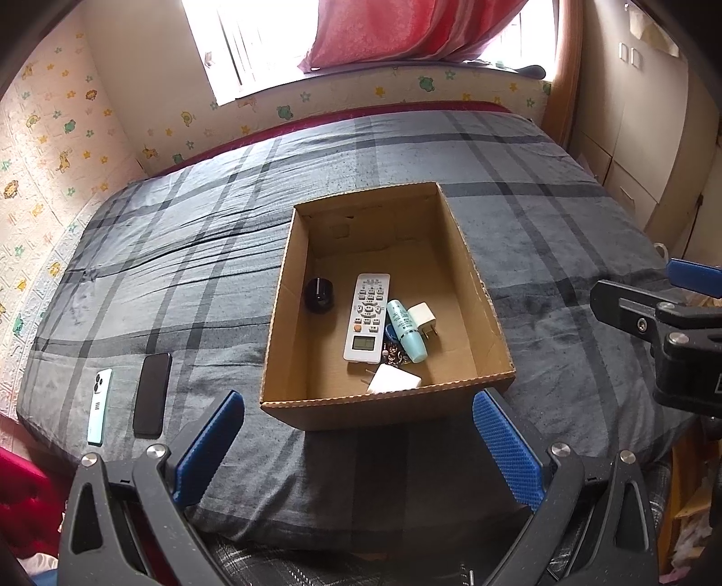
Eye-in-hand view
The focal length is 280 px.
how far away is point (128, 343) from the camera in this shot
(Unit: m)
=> approximately 0.438 metres
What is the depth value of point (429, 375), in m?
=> approximately 0.323 metres
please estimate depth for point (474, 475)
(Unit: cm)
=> approximately 24.2 centimetres
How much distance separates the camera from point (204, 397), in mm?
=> approximately 351 millimetres
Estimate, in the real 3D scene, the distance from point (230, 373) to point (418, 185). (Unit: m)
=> approximately 0.382 metres
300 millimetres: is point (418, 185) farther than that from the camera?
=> yes
